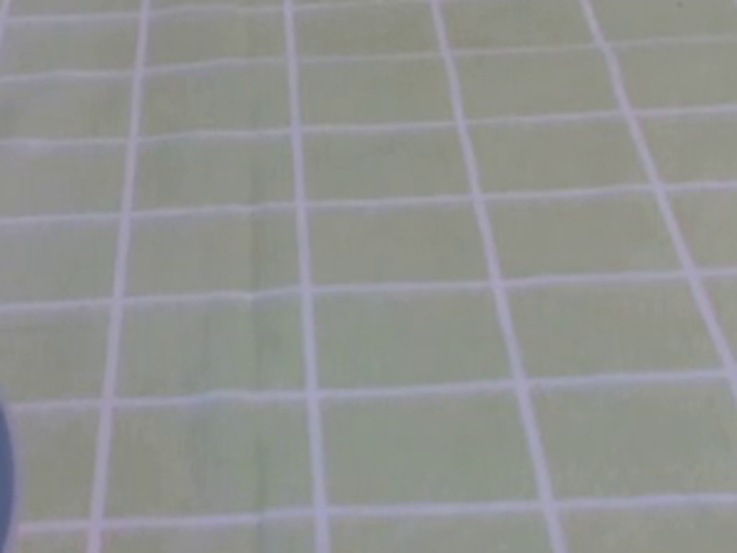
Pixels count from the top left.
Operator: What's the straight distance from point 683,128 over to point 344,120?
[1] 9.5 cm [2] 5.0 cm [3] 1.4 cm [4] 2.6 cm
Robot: 1
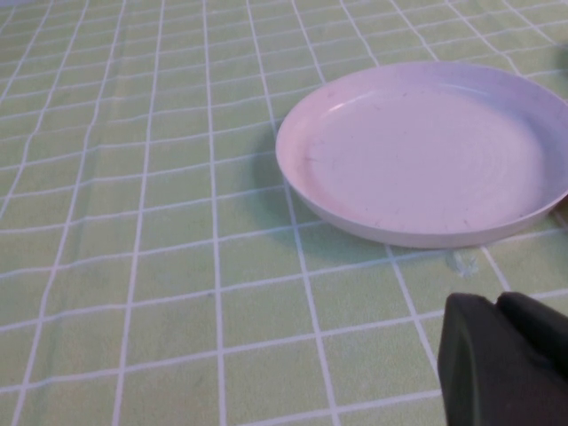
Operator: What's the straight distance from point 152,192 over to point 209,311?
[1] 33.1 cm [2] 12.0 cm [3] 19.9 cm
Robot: 2
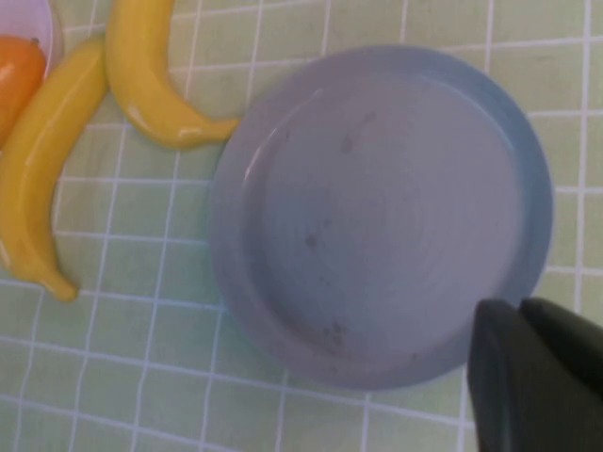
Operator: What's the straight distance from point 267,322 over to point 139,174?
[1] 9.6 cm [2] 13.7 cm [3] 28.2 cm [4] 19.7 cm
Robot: 2
